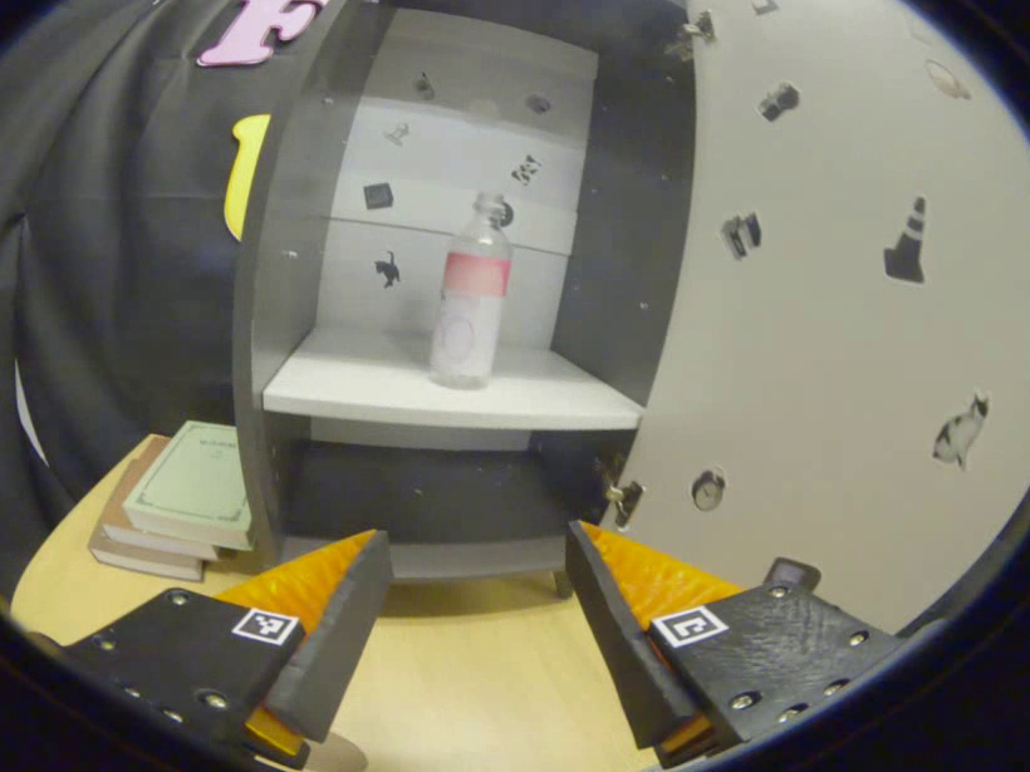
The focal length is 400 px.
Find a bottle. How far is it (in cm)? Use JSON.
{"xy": [477, 252], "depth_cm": 35.9}
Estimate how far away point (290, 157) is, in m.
0.244
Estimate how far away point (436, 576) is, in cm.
34.4
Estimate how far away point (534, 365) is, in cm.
52.0
